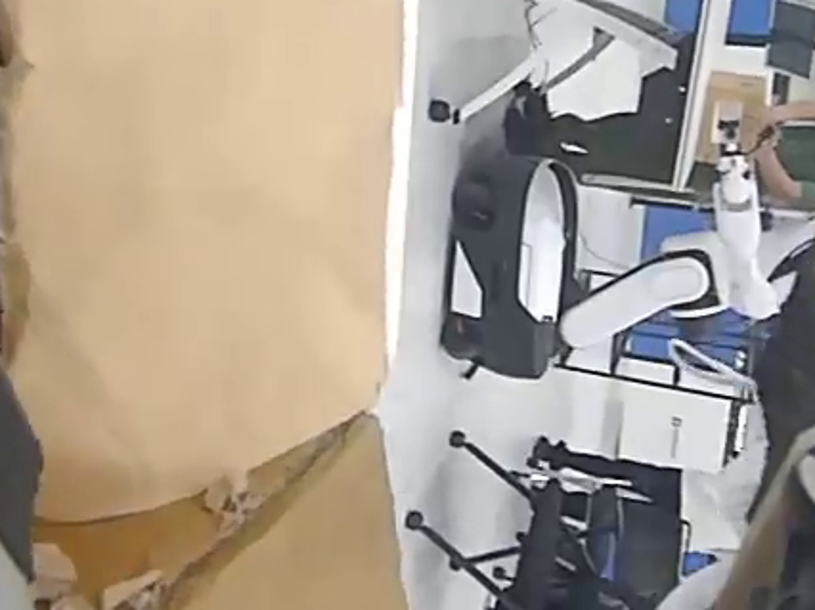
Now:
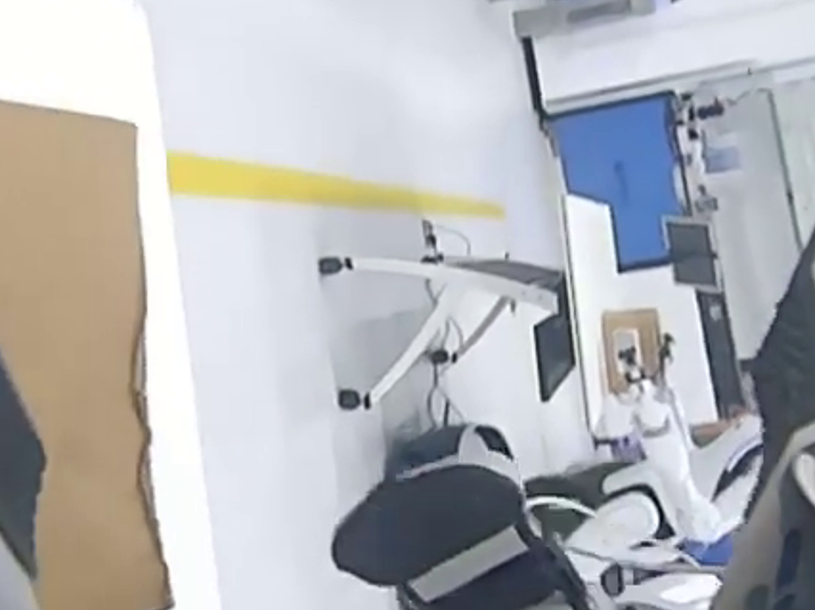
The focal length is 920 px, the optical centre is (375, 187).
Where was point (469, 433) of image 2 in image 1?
[543, 168]
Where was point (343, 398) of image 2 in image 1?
[434, 109]
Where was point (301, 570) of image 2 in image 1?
hidden
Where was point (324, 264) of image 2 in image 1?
out of view
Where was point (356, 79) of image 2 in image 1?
out of view
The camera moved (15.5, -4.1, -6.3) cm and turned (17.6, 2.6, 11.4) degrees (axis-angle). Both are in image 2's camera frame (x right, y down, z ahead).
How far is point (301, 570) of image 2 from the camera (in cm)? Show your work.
In image 1: hidden, so can't triangulate
Depth by eye ≈ 234.3 cm
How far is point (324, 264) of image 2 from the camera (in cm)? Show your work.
In image 1: out of view, so can't triangulate
Depth by eye ≈ 271.2 cm
